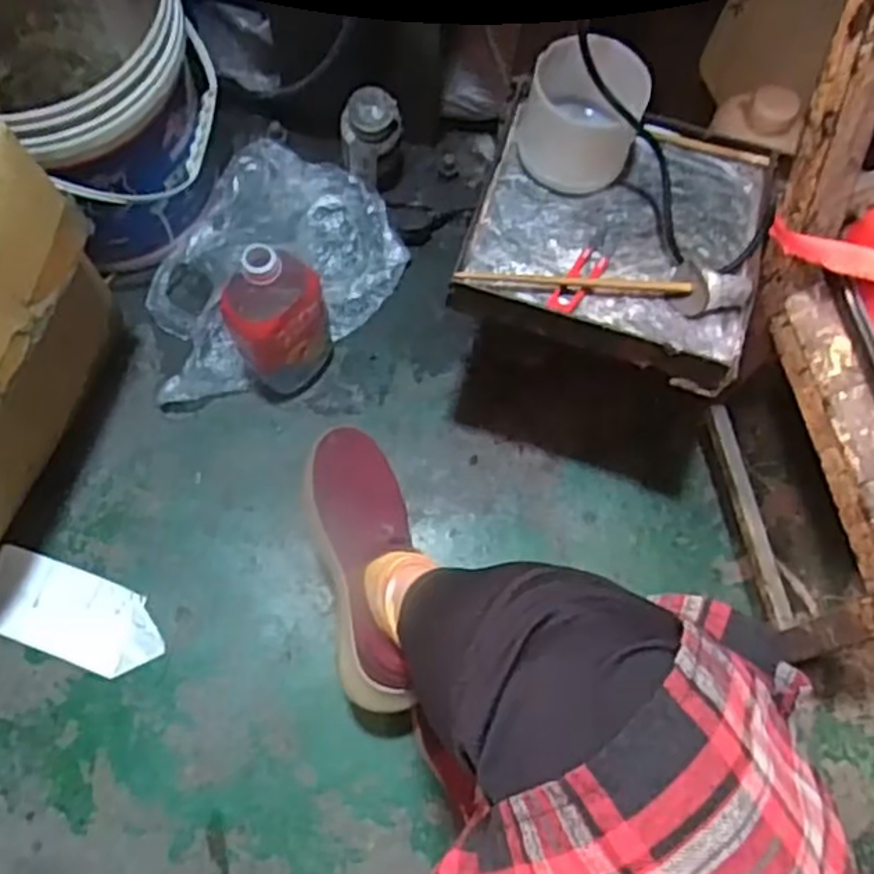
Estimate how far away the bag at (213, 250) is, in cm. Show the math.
Endpoints: (333, 163), (167, 407)
Actual size ≈ 31.2 cm
Apparent size = √((333 - 167)² + (407 - 163)²) = 295 px
Focal length ≈ 820 px
Depth = focal length × actual size / apparent size = 820 × 31.2 / 295 = 86.7 cm
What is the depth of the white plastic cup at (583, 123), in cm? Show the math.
Endpoints: (608, 36), (556, 192)
Actual size ≈ 12.9 cm
Apparent size = √((608 - 556)² + (192 - 36)²) = 164 px
Depth = focal length × actual size / apparent size = 820 × 12.9 / 164 = 64.5 cm
